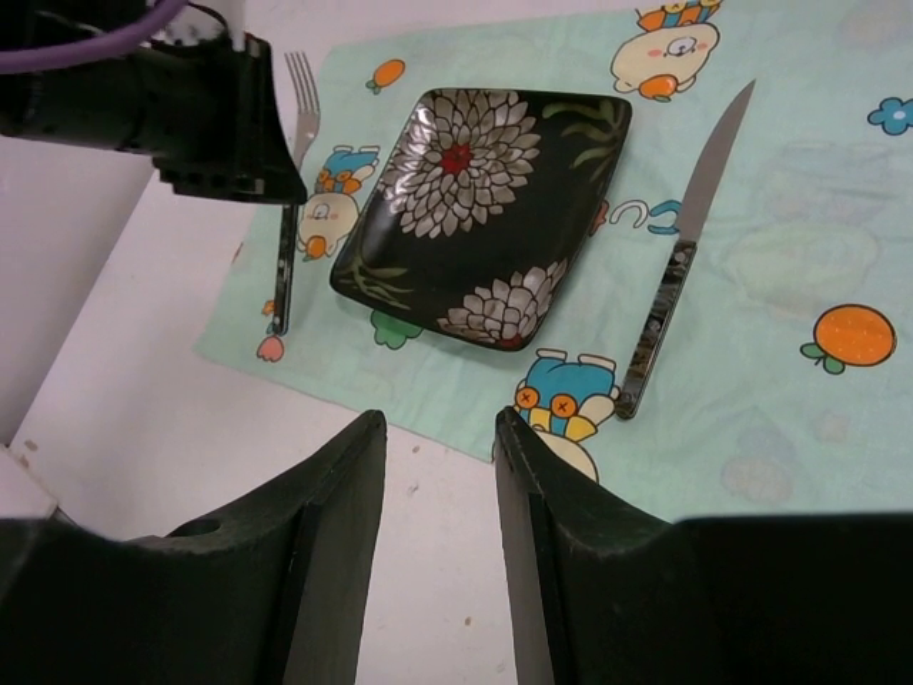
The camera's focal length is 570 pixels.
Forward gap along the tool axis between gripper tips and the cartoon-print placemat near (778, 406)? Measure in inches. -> 3.3 in ahead.
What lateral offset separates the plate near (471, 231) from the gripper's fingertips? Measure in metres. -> Around 0.016 m to the right.
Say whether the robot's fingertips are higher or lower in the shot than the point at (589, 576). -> In the shot, the robot's fingertips appear higher than the point at (589, 576).
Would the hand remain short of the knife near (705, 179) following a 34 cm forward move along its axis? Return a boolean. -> false
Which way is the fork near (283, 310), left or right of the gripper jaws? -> Left, I think.
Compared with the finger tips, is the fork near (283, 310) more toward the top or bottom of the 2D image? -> The fork near (283, 310) is closer to the top edge than the finger tips.
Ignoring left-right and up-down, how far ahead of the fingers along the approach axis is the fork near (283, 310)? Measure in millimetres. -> 249 mm ahead.
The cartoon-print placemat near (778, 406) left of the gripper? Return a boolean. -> false
